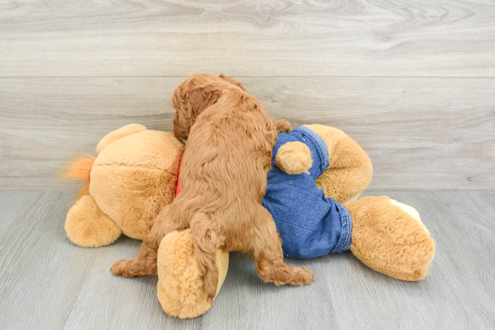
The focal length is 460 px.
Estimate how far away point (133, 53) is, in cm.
73.8
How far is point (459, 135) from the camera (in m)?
0.817
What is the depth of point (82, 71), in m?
0.749
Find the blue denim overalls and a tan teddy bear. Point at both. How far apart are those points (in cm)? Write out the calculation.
Blue denim overalls: pixel (306, 204), depth ≈ 63.2 cm
Tan teddy bear: pixel (153, 187), depth ≈ 65.1 cm
Gap across the image ≈ 21.2 cm
Depth gap = 65.1 − 63.2 = 1.9 cm
Straight-line distance = √(gap across the image² + depth gap²) = √(21.2² + 1.9²) = 21.3 cm
